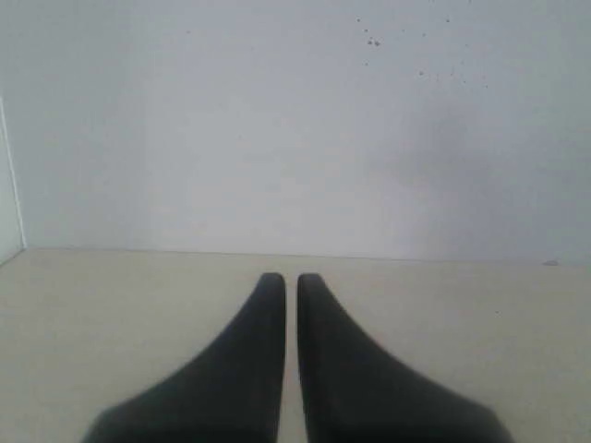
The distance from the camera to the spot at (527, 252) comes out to 671 millimetres.
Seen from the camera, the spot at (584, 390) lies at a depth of 446 millimetres.
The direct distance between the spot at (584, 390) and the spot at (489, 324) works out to 113 millimetres.
